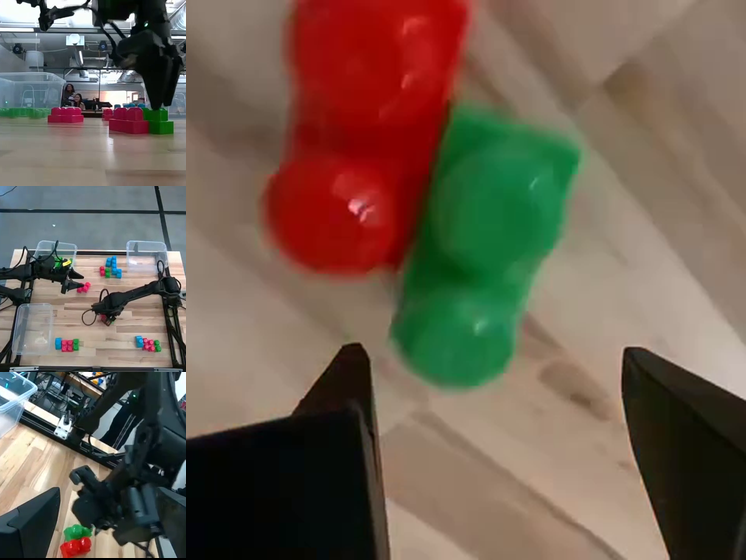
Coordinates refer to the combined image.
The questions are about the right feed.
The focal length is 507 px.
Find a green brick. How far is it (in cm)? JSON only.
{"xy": [472, 258], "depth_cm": 10.2}
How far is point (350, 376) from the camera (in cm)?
8.4
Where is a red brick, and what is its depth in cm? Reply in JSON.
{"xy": [360, 141], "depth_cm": 9.7}
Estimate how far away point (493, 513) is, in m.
0.191
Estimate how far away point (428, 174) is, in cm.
10.8
